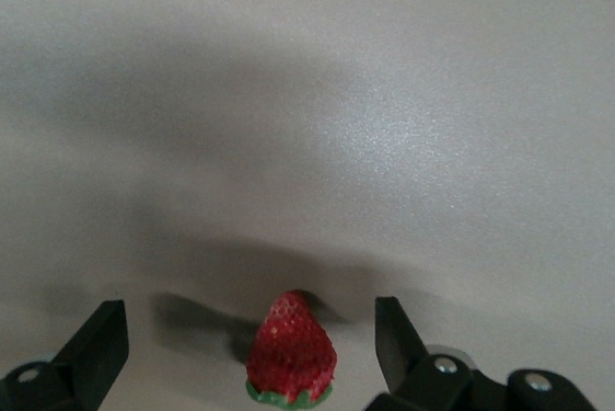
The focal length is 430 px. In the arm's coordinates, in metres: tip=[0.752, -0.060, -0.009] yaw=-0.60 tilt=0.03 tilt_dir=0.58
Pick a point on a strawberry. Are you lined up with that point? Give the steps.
Strawberry: pixel (291, 364)
Where the gripper would land: (252, 315)
Error right in the image ≈ 0.014 m
Error up in the image ≈ -0.006 m
Image right, in the arm's axes = (cos(yaw), sin(yaw)) = (cos(-0.60), sin(-0.60)) = (0.825, -0.565)
Image up, in the arm's axes = (-sin(yaw), cos(yaw)) = (0.565, 0.825)
Move = error right × image right + error up × image up = 0.014 × (0.825, -0.565) + (-0.006) × (0.565, 0.825) = (0.008, -0.013) m
Goal = tip + move = (0.752, -0.060) + (0.008, -0.013) = (0.760, -0.073) m
Length of the move = √(0.008² + (-0.013)²) = 0.015 m
Lined up (within 0.02 m)? 0.015 < 0.02, so yes
